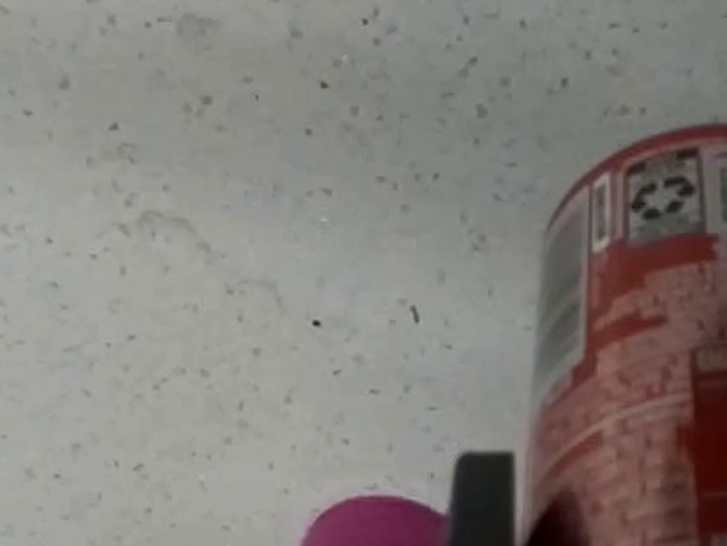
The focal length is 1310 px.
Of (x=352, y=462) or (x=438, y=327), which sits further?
(x=352, y=462)

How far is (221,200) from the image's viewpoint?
1.209 feet

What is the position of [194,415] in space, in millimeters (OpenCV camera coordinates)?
(-52, 45, 414)

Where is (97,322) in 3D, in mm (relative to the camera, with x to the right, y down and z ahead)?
(-78, 15, 399)

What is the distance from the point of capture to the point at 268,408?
0.41 m

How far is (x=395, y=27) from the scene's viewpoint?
331mm

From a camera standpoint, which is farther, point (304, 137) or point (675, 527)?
point (304, 137)

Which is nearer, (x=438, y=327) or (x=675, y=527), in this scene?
(x=675, y=527)

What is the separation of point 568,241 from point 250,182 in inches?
7.34

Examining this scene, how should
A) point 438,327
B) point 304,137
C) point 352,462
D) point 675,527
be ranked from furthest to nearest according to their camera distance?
point 352,462, point 438,327, point 304,137, point 675,527

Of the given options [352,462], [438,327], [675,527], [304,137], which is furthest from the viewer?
[352,462]

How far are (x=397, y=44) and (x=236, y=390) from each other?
4.99 inches

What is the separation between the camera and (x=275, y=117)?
0.35 m

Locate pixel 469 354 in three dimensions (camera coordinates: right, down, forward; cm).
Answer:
(3.1, 2.4, 38.2)

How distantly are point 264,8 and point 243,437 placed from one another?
0.467 feet

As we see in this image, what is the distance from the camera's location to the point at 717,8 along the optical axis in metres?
0.31

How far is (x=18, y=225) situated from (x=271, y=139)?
0.269 ft

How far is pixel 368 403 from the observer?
0.40 metres

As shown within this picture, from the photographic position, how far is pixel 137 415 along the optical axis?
0.42 metres

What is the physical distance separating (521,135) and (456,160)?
1.9cm

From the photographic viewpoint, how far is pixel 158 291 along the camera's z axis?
0.39 metres

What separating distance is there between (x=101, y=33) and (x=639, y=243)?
21.0cm

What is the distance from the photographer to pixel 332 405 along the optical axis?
402mm
